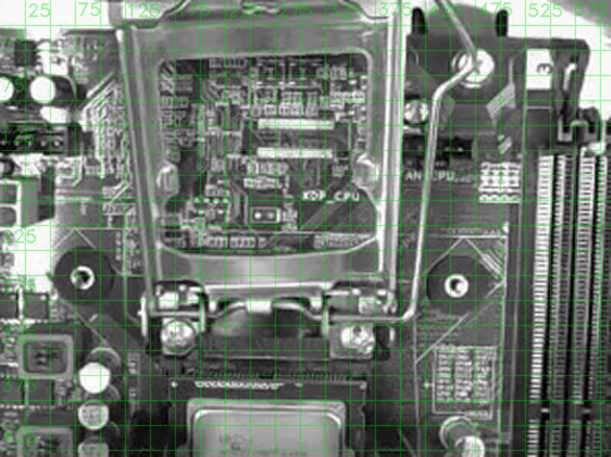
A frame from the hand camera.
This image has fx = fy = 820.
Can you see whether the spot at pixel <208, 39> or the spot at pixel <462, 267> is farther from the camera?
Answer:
spot at pixel <462, 267>
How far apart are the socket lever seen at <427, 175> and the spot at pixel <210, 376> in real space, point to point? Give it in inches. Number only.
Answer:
2.2
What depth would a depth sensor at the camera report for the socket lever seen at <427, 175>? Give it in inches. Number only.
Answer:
6.0
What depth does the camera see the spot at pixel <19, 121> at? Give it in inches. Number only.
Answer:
6.1
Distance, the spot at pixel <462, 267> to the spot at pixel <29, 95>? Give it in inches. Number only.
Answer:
3.6
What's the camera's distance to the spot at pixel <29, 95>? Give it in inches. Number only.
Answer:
6.0
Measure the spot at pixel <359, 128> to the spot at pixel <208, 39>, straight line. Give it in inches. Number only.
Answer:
1.6
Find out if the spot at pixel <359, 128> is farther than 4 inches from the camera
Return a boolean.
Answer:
true
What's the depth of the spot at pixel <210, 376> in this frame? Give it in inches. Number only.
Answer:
6.3
